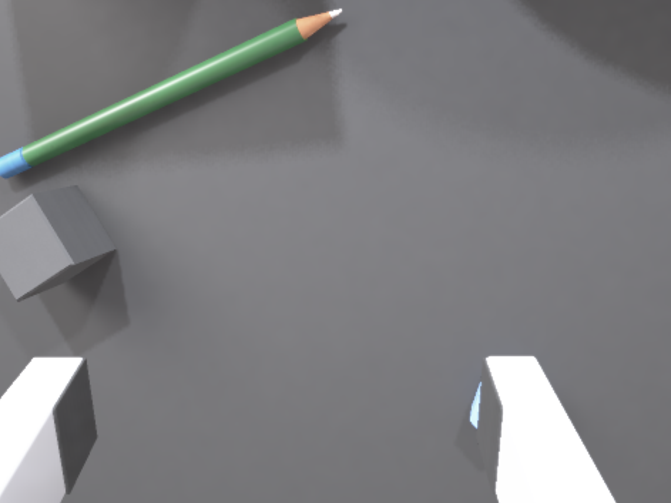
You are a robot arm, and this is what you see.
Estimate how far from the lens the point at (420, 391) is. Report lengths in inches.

Roughly 8.9 in.

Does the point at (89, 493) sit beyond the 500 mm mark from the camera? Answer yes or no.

No.

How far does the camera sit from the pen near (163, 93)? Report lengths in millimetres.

Roughly 219 mm.

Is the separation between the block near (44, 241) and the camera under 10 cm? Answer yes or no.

No.

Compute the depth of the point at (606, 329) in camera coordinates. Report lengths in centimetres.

Roughly 20.9 cm.

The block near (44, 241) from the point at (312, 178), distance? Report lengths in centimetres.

Roughly 8.3 cm.

